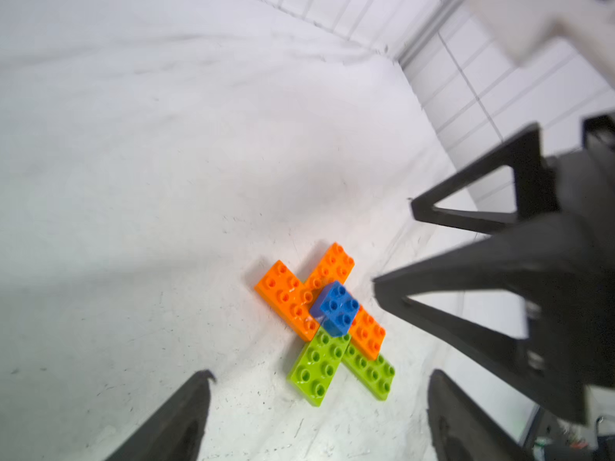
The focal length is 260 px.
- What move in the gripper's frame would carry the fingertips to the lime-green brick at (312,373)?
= 0.6 centimetres right, then 9.6 centimetres down, then 7.3 centimetres forward
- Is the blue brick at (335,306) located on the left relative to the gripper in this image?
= No
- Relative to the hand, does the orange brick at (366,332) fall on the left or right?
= right
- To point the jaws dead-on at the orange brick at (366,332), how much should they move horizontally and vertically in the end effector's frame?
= 5.9 centimetres right, then 10.1 centimetres down
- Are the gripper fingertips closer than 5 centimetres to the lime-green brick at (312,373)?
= No
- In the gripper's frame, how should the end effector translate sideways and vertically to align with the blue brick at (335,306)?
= 2.7 centimetres right, then 6.7 centimetres down
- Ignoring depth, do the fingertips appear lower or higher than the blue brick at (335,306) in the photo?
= Lower
